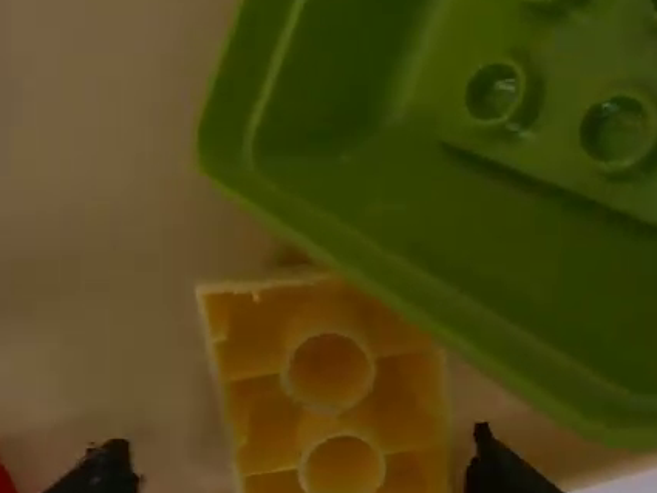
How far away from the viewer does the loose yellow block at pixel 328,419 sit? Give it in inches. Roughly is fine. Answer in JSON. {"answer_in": 3}
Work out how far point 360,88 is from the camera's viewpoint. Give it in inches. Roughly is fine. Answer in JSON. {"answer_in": 4}
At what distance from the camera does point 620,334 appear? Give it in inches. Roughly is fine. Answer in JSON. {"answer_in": 2}
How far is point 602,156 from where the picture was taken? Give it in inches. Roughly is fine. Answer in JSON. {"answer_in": 3}
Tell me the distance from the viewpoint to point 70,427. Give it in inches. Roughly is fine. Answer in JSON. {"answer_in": 4}
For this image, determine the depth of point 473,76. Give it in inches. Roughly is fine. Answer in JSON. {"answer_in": 3}
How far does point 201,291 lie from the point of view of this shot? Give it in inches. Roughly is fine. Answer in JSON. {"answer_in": 3}
